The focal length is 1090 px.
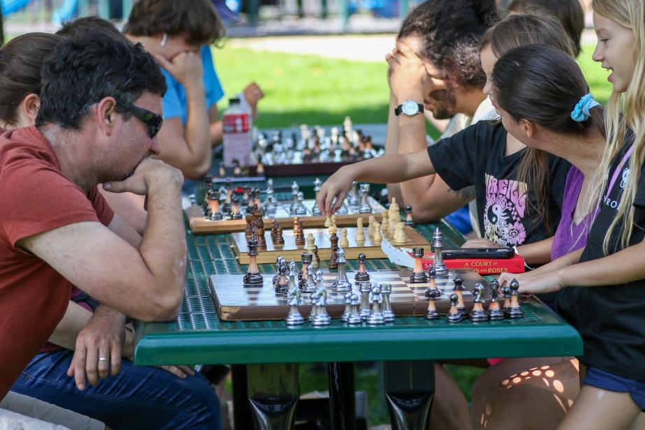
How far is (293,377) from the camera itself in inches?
102

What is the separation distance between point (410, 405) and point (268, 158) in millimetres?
2499

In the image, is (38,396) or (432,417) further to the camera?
(432,417)

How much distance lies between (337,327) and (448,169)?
136 centimetres

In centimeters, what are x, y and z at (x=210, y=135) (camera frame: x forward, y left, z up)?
(517, 53, 38)

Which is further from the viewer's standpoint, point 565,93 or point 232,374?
point 232,374

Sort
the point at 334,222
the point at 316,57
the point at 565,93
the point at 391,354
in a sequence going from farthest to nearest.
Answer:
1. the point at 316,57
2. the point at 334,222
3. the point at 565,93
4. the point at 391,354

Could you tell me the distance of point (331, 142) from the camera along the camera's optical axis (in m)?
5.32

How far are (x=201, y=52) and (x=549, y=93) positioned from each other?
3448 mm

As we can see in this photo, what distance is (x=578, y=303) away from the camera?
279cm

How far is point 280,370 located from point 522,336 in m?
0.61

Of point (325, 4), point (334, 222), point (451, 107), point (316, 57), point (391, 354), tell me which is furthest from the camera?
point (325, 4)

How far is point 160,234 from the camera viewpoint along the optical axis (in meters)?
2.65

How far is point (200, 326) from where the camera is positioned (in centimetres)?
243

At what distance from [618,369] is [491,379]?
0.50 m

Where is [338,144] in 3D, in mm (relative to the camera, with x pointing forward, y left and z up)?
(5243, -77, 338)

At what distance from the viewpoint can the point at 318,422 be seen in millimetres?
4103

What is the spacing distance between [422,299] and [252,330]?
404 millimetres

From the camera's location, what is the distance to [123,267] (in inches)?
97.5

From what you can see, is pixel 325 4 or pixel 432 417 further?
pixel 325 4

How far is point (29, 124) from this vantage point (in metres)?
3.16

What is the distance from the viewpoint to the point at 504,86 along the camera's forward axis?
2901 mm

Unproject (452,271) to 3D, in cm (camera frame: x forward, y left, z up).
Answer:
(277, -33, -15)
